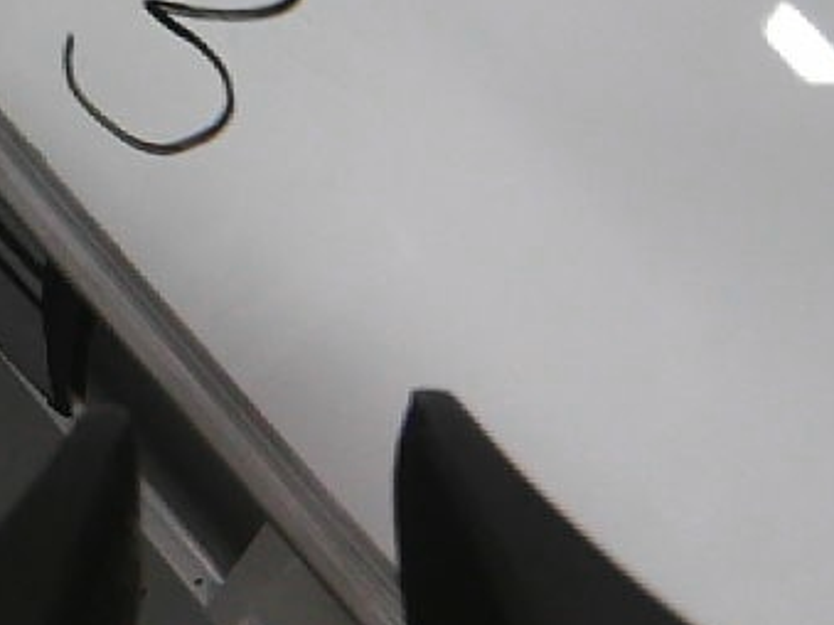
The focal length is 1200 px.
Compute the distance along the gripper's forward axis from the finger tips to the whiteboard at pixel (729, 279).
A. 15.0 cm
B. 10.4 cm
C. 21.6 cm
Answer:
A
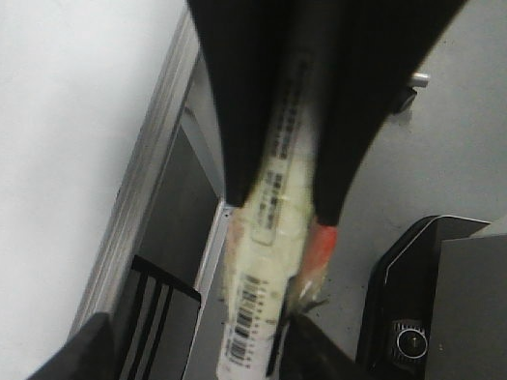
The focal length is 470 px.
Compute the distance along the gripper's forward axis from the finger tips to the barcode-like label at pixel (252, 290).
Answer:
0.5 cm.
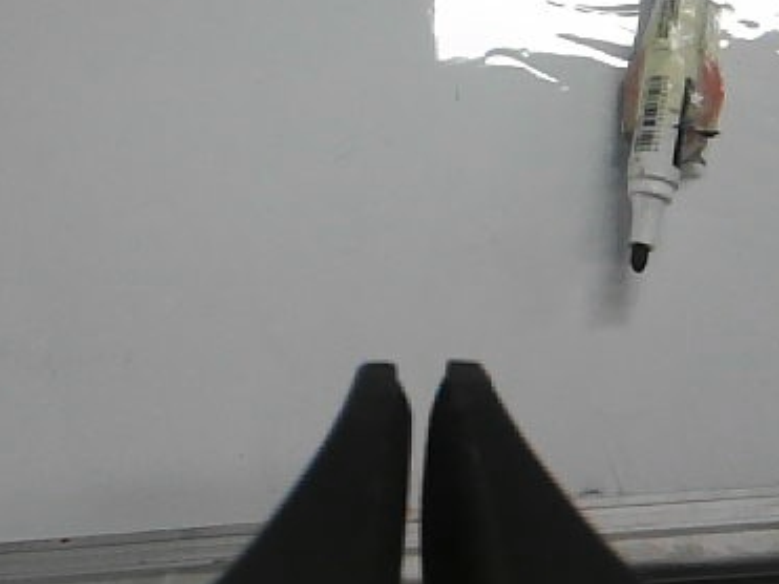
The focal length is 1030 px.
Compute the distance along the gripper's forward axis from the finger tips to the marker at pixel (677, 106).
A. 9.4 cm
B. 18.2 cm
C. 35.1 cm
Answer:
B
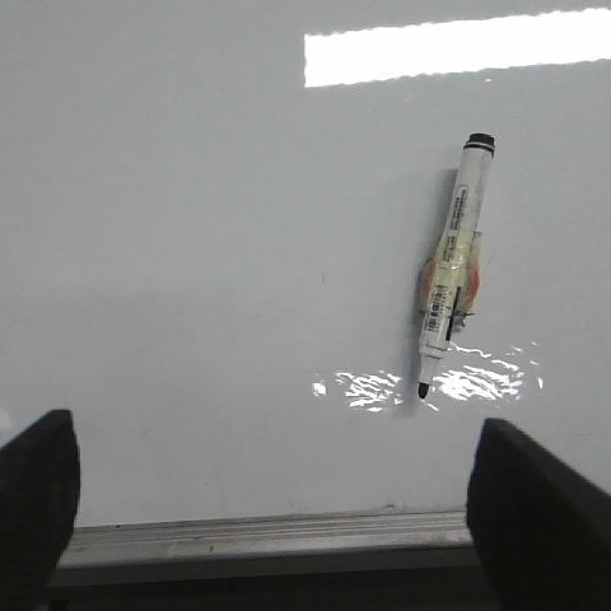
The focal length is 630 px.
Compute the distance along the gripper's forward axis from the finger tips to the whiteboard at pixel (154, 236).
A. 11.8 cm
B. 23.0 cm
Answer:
B
